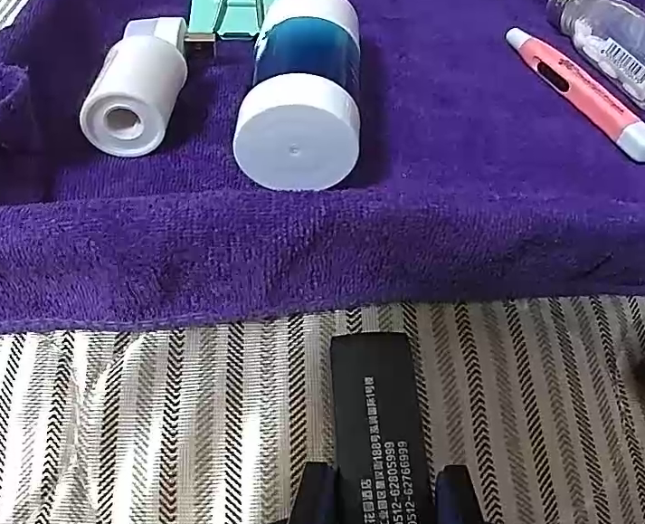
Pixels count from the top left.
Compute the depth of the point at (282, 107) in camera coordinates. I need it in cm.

14 cm.

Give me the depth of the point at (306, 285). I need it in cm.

14 cm.

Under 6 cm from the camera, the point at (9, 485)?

No.

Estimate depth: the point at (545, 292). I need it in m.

0.16 m.

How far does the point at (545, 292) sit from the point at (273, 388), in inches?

3 in.

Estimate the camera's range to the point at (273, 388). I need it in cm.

14 cm.

